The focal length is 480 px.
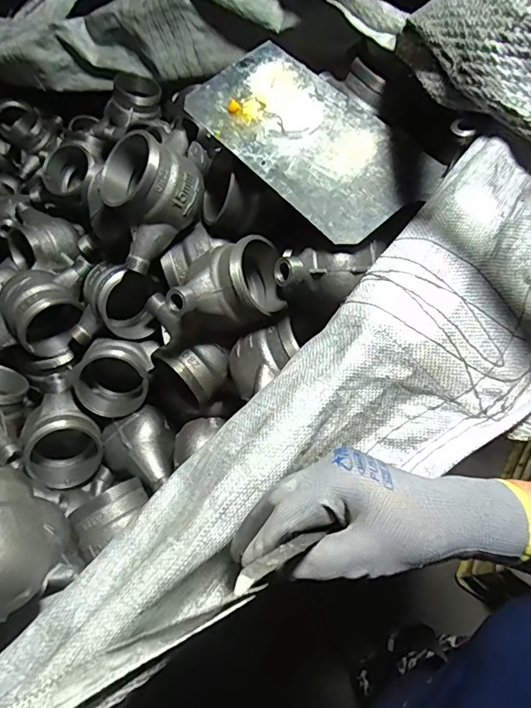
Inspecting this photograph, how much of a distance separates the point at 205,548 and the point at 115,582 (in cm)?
8.5

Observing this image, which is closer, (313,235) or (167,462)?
(313,235)

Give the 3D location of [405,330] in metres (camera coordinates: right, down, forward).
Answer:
(0.101, -0.017, 0.352)

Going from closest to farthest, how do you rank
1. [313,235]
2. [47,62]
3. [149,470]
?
1. [313,235]
2. [149,470]
3. [47,62]

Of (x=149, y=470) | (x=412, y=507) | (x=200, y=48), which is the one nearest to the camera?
(x=412, y=507)

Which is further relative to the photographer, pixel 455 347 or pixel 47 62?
pixel 47 62

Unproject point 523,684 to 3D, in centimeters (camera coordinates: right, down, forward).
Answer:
(12.1, 15.6, 22.8)

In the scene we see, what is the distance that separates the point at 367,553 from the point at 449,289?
204mm

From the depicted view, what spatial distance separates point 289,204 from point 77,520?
37.2cm

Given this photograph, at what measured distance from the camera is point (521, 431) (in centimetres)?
35.8

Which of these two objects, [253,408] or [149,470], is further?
[149,470]

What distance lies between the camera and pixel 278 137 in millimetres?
453

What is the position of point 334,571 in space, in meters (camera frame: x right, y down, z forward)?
(0.039, 0.123, 0.273)

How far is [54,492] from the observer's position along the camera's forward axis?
52.2 cm

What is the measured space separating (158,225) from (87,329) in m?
0.160

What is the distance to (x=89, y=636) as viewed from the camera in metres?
0.302

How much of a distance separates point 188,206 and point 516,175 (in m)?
0.307

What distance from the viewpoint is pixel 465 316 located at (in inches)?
14.30

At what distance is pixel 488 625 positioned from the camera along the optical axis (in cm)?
28.4

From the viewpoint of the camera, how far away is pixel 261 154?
453mm

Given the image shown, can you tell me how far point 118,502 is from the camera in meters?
0.488

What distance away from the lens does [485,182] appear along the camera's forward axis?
16.01 inches

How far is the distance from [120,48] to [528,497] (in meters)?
0.920
